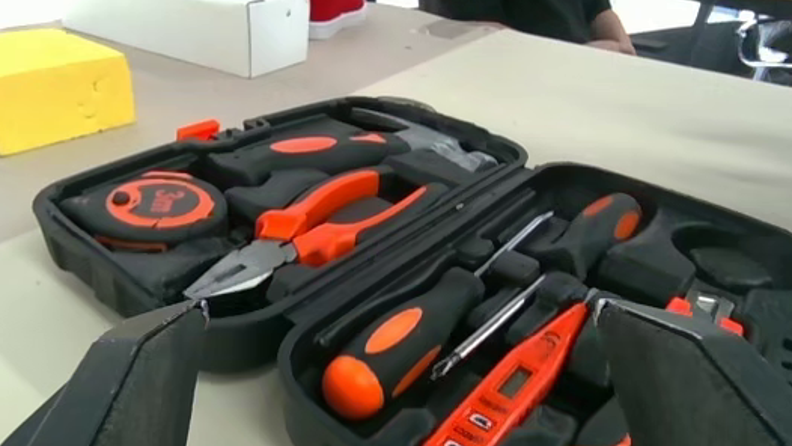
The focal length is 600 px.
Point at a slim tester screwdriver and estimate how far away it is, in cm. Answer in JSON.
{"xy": [502, 395], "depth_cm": 18.9}
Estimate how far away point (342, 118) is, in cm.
39.7
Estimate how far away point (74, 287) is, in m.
0.26
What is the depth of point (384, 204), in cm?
29.7
